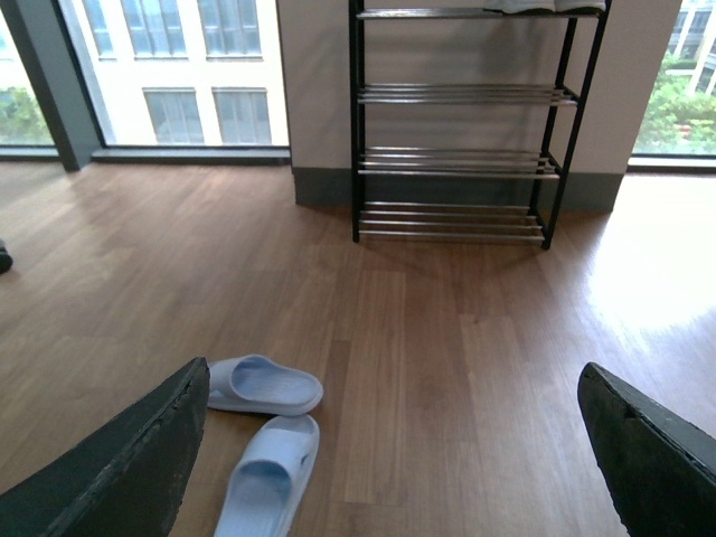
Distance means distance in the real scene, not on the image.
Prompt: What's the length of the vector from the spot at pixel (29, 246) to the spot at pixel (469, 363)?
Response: 121.6 cm.

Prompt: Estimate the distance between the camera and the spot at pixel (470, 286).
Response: 100.9 cm.

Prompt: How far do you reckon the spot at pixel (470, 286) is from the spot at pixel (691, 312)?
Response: 45.0 cm.

